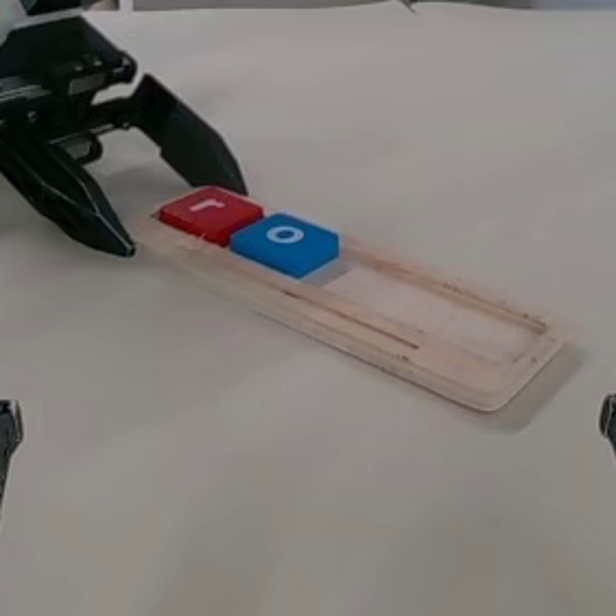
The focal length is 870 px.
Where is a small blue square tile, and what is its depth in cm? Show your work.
Position in the image: (282, 243)
Endpoints: (243, 228), (331, 261)
Apparent size = √((331 − 243)² + (261 − 228)²) = 94 px
Actual size ≈ 3.8 cm
Distance = focal length × actual size ÷ apparent size = 870 × 3.8 ÷ 94 = 35.2 cm
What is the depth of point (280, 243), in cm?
33.3
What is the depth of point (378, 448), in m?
0.248
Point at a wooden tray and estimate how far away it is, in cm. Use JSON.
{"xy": [448, 337], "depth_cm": 29.4}
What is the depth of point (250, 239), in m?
0.337
